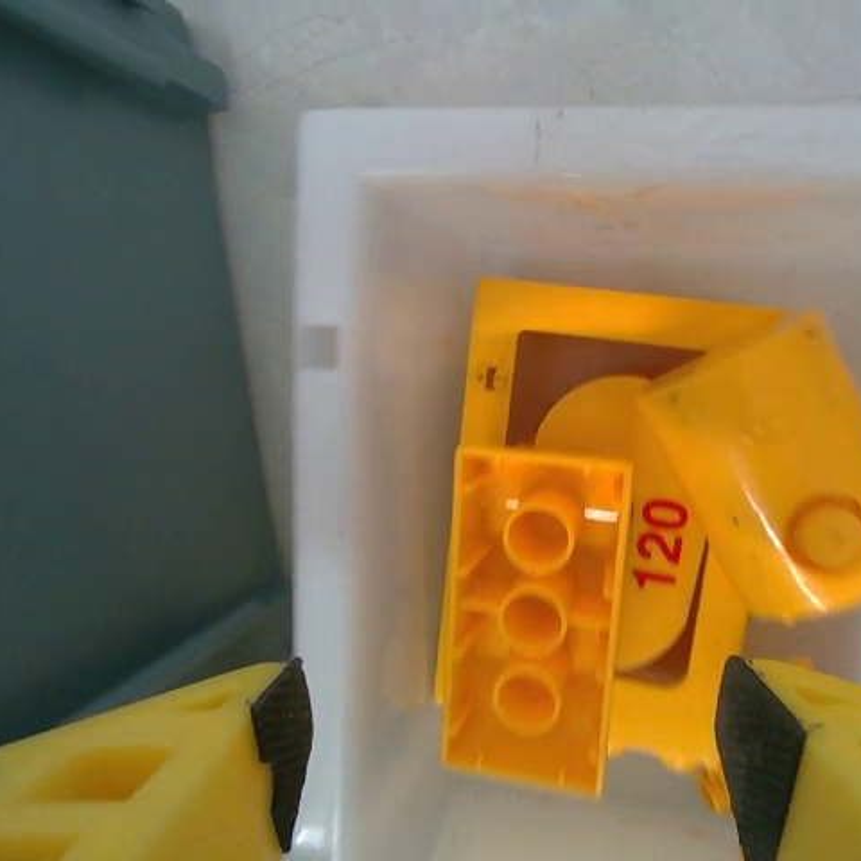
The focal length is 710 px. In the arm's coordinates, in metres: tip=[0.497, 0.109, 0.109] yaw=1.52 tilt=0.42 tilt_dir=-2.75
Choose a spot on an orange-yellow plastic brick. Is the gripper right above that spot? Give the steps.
Orange-yellow plastic brick: pixel (539, 519)
Spot straight below the gripper: (549, 607)
Gap right in the image ≈ -0.002 m
Gap up in the image ≈ 0.016 m
Image right, in the arm's axes = (cos(yaw), sin(yaw)) = (cos(1.52), sin(1.52)) = (0.051, 0.999)
Image up, in the arm's axes = (-sin(yaw), cos(yaw)) = (-0.999, 0.051)
Move = gap right × image right + gap up × image up = -0.002 × (0.051, 0.999) + 0.016 × (-0.999, 0.051) = (-0.016, -0.001) m
New position = tip + move = (0.497, 0.109) + (-0.016, -0.001) = (0.481, 0.108) m
Distance to move = √((-0.016)² + (-0.001)²) = 0.016 m
Lined up (within 0.02 m)? 0.016 < 0.02, so yes
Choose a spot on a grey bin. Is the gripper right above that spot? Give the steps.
Grey bin: pixel (108, 564)
Spot straight below the gripper: (549, 607)
Gap right in the image ≈ -0.085 m
Gap up in the image ≈ 0.008 m
Image right, in the arm's axes = (cos(yaw), sin(yaw)) = (cos(1.52), sin(1.52)) = (0.051, 0.999)
Image up, in the arm's axes = (-sin(yaw), cos(yaw)) = (-0.999, 0.051)
Move = gap right × image right + gap up × image up = -0.085 × (0.051, 0.999) + 0.008 × (-0.999, 0.051) = (-0.012, -0.085) m
New position = tip + move = (0.497, 0.109) + (-0.012, -0.085) = (0.485, 0.024) m
Distance to move = √((-0.012)² + (-0.085)²) = 0.086 m
Lined up (within 0.02 m)? 0.086 ≥ 0.02, so no
